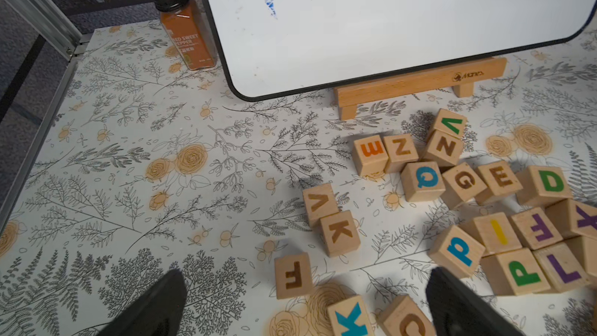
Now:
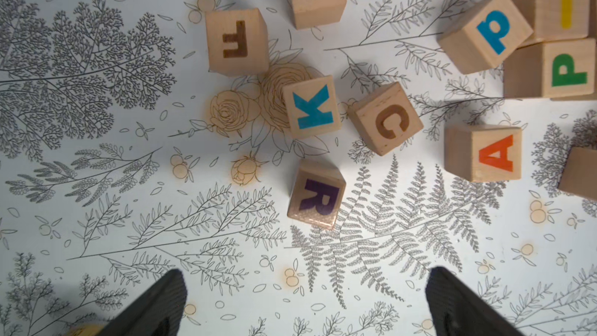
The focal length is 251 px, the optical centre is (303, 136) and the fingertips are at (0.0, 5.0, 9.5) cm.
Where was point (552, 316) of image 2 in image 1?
out of view
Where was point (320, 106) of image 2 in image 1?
[356, 321]
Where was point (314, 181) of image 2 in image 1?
out of view
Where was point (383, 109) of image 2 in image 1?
[402, 318]
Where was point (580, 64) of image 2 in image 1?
[528, 267]
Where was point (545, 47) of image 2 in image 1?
[498, 257]
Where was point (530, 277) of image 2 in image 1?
out of view
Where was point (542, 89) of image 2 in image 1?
[512, 288]
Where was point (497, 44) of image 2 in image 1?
[465, 259]
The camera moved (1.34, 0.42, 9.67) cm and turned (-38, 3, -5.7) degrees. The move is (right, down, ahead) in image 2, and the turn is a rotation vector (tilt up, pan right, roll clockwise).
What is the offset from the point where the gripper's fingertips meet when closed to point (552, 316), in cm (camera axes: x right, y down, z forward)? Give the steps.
In image 1: out of view, so can't triangulate
Depth by eye ≈ 18.7 cm
Right of the camera ≈ 18.7 cm
Down from the camera ≈ 12.6 cm
From the fingertips = (right, down, depth) − fingertips = (18.7, 12.6, 18.7) − (0.0, 5.0, 9.5) = (18.7, 7.6, 9.2) cm
Would closing now pinch that exact spot? no
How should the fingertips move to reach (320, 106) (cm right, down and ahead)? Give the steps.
In image 1: (356, 321)
Lens distortion: small, but non-square pixels can throw off triangulation
Depth by eye ≈ 14.2 cm
Right of the camera = (x − centre x) × depth ÷ focal length = (320 − 303) × 14.2 ÷ 251 = 1.0 cm
Down from the camera = (y − centre y) × depth ÷ focal length = (106 − 136) × 14.2 ÷ 251 = -1.7 cm
From the fingertips = (right, down, depth) − fingertips = (1.0, -1.7, 14.2) − (0.0, 5.0, 9.5) = (1.0, -6.7, 4.7) cm
Would closing now pinch that exact spot? no
